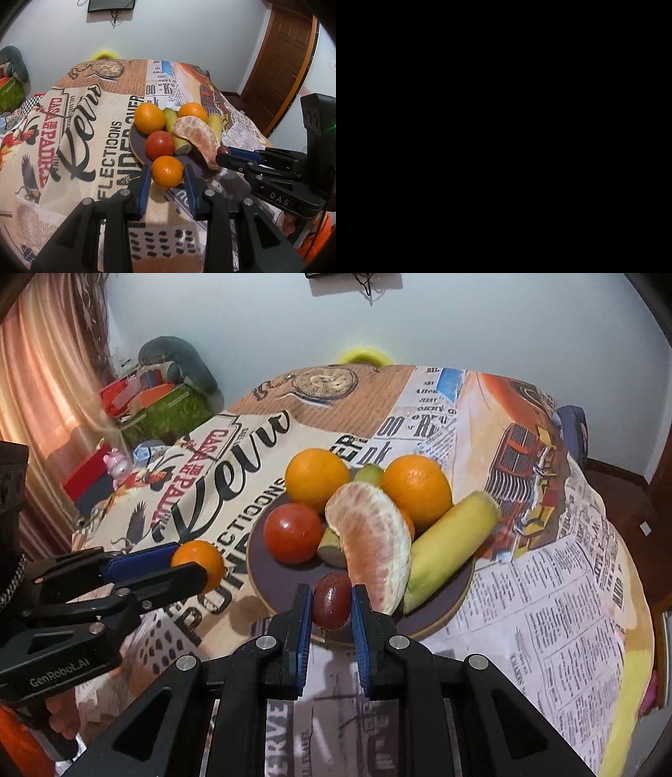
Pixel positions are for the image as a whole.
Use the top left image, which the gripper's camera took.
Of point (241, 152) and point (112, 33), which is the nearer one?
point (241, 152)

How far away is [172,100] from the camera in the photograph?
1.213 feet

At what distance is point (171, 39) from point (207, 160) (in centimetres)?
130.7

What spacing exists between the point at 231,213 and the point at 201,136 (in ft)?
0.504

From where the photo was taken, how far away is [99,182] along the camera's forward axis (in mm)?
167

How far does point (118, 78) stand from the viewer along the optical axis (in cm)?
39.1

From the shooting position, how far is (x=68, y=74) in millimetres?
312

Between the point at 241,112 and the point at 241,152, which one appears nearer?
the point at 241,152

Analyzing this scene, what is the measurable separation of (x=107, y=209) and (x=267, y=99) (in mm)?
2170

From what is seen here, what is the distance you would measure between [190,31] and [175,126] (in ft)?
4.445

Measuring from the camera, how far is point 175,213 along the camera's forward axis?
0.162m

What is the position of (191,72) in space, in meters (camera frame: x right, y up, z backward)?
(0.097, 0.267, -0.498)

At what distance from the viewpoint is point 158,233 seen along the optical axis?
0.445 ft

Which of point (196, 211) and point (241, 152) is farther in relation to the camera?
point (241, 152)

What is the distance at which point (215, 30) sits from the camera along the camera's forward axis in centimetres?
105.5

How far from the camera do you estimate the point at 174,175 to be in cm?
11.3

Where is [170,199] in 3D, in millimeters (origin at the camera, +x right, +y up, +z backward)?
(3, -96, -177)
